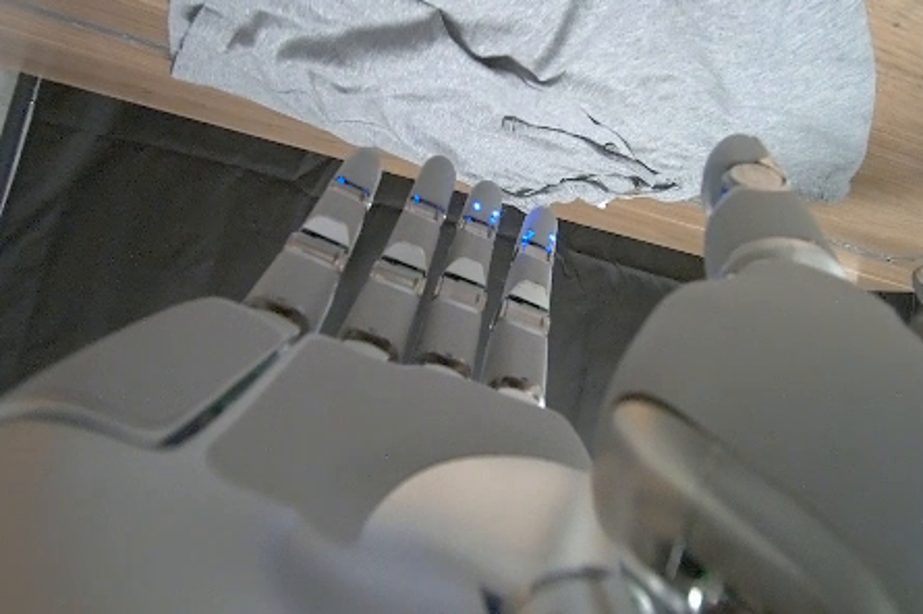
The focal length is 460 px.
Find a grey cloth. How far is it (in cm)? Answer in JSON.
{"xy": [546, 23], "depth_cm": 27.6}
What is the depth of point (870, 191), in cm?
42.5
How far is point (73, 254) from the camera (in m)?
0.623
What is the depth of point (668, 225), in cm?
67.8
